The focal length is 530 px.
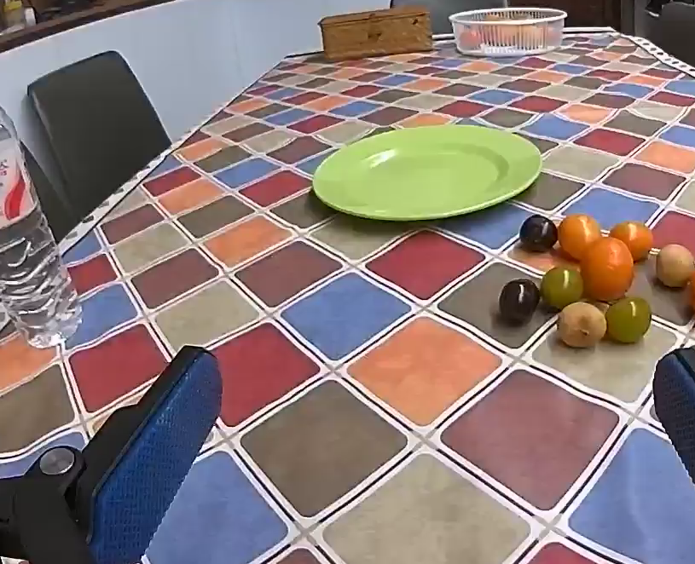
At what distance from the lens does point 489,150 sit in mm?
514

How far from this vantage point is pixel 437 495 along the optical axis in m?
0.225

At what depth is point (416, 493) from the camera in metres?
0.228

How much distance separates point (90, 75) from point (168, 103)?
47.7cm

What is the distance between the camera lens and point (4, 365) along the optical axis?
357 millimetres

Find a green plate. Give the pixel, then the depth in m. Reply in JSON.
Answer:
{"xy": [427, 171], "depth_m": 0.510}

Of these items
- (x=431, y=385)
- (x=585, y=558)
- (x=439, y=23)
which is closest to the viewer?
(x=585, y=558)

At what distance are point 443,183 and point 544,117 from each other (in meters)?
0.237

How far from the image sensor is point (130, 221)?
1.794ft

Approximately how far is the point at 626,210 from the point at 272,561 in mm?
373

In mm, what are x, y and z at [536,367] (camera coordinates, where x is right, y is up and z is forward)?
(103, -50, 277)

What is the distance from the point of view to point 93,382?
330 millimetres

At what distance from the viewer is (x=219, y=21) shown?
1.926 metres

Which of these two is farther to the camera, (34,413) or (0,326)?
(0,326)

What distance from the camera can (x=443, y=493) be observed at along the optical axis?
225mm

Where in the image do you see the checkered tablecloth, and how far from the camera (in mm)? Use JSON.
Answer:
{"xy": [359, 519], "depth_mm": 223}

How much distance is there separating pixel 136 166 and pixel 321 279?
3.255 ft

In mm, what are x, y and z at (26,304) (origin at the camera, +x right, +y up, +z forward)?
(-245, -26, 346)

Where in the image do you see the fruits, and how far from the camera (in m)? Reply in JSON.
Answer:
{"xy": [602, 280], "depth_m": 0.293}

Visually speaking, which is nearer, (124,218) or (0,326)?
(0,326)
